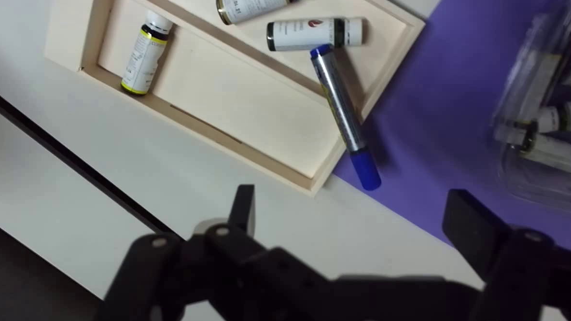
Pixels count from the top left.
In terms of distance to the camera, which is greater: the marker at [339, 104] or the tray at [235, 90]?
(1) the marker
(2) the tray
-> 2
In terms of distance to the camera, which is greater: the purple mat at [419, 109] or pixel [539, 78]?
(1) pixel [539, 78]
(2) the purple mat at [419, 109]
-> 2
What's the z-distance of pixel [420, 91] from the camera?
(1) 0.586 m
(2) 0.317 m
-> 2
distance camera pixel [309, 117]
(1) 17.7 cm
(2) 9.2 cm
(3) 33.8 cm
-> 3
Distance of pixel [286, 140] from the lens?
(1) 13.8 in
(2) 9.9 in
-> 1
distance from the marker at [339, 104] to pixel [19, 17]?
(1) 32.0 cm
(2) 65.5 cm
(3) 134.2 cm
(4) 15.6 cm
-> 1
